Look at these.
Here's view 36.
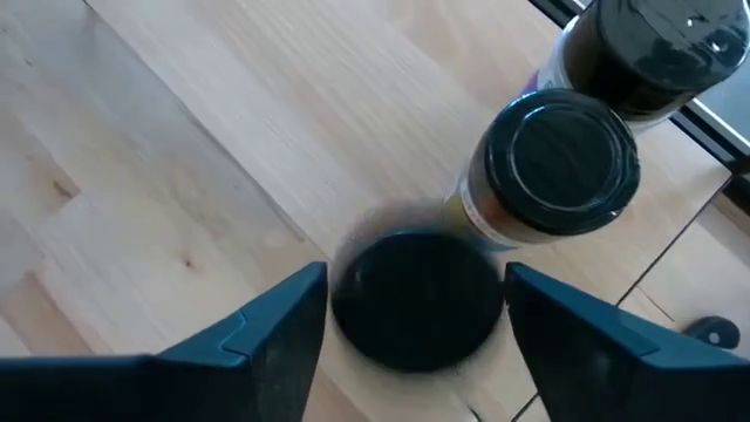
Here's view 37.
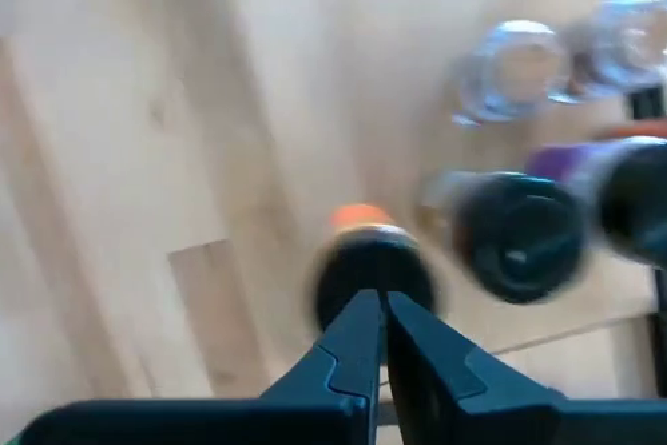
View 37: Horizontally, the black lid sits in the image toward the right.
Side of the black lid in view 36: right.
